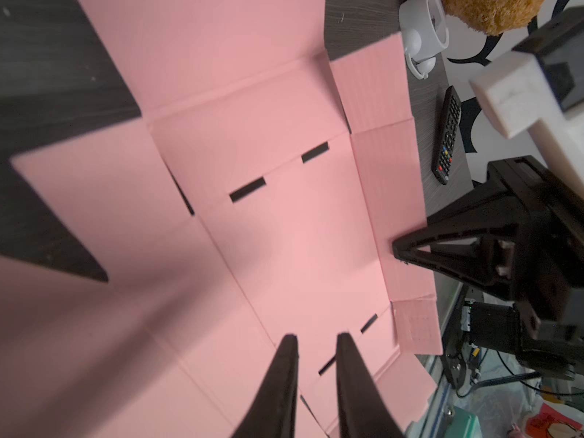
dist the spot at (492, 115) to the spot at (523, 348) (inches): 13.7
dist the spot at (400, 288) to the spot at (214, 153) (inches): 6.9
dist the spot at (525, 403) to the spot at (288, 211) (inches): 33.3
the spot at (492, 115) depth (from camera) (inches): 4.3
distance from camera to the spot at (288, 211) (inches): 5.9
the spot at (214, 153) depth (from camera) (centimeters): 12.2
